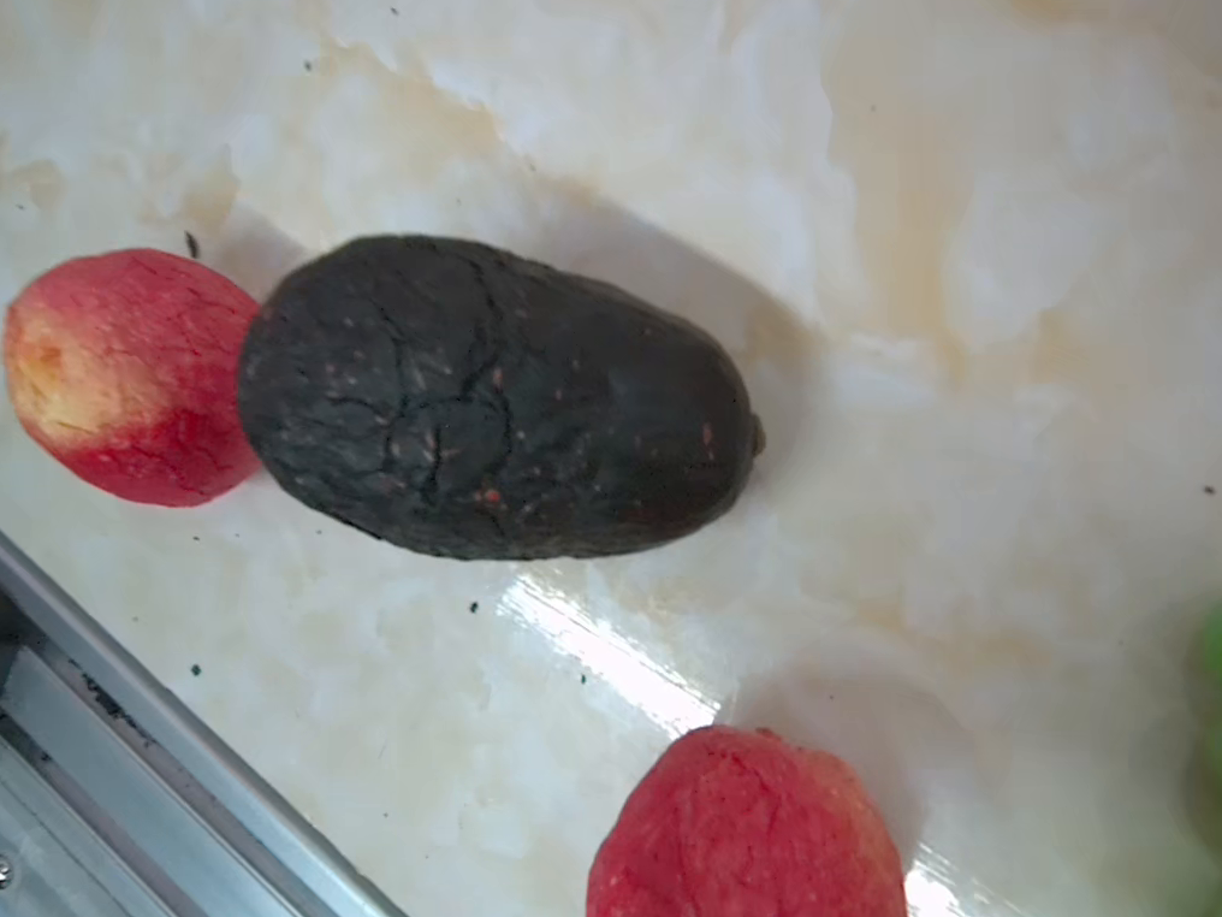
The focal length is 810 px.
Question: is the avocado less than 0.1 m across
(yes/no)
Answer: Yes

Question: The red apple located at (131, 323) doesn't move. Which way, right or left, does the avocado need to travel in the image to reach it?
Answer: left

